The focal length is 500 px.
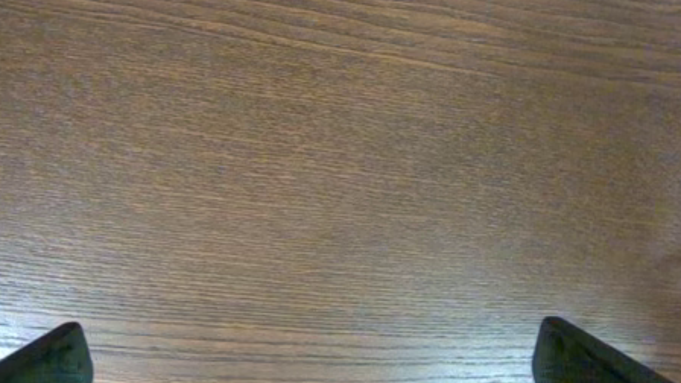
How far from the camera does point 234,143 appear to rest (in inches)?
9.01

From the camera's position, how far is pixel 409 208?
24.3 cm

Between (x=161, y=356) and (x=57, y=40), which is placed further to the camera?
(x=161, y=356)

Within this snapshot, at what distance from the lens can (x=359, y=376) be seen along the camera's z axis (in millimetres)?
262

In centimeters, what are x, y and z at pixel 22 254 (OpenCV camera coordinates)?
(-15.5, 3.1, 23.2)

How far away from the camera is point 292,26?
219 millimetres

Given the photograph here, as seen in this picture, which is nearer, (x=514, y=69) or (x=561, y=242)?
(x=514, y=69)

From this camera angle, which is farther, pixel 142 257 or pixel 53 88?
pixel 142 257

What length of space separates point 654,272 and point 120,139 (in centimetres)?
27.5

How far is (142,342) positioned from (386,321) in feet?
0.409

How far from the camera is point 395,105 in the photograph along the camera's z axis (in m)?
0.231

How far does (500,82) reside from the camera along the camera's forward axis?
23.3 cm

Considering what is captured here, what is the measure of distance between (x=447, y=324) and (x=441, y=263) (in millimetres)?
34

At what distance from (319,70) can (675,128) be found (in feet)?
0.577

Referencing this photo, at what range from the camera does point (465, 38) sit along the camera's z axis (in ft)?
0.746

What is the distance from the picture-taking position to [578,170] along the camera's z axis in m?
0.246

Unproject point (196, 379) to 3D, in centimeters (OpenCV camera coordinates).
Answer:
(-7.5, 9.7, 25.5)

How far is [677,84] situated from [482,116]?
9.6 cm

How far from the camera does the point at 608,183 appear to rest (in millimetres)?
249

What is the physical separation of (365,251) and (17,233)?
0.553 ft

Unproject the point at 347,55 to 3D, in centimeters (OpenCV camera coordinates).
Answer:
(0.3, -6.2, 22.4)
